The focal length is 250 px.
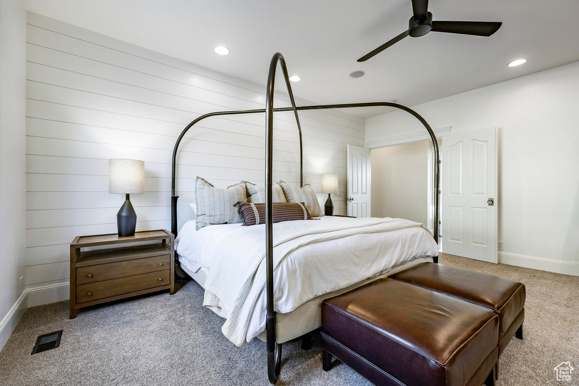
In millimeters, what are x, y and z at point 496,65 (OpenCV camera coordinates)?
(2687, -1650, 3223)

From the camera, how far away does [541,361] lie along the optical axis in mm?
1510

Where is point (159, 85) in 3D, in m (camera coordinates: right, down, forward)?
(-1.54, -1.27, 2.93)

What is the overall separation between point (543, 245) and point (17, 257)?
5789 millimetres

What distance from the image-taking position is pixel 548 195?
3.35m

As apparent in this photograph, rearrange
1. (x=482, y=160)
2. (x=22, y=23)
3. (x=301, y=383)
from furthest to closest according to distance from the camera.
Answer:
(x=482, y=160) > (x=22, y=23) > (x=301, y=383)

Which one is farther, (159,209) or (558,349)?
(159,209)

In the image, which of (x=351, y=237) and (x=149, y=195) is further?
(x=149, y=195)

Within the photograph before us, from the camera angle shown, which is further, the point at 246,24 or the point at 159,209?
the point at 159,209

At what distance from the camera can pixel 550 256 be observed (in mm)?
3334

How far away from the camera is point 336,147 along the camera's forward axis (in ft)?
16.2

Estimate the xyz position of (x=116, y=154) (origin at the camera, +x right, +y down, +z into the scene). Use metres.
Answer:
(-1.83, -0.41, 2.63)

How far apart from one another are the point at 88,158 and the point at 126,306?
1.49m

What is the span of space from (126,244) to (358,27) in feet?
10.8

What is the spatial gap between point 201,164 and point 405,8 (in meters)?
2.72

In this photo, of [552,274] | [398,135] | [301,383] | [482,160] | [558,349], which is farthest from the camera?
[398,135]

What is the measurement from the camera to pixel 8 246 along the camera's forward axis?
1740mm

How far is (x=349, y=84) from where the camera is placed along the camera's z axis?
3812 mm

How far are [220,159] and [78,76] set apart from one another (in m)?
1.63

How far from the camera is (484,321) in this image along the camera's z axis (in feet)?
3.86

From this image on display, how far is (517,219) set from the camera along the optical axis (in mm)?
3602

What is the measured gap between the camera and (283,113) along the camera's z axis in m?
4.09

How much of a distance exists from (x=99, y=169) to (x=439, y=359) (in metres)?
3.09
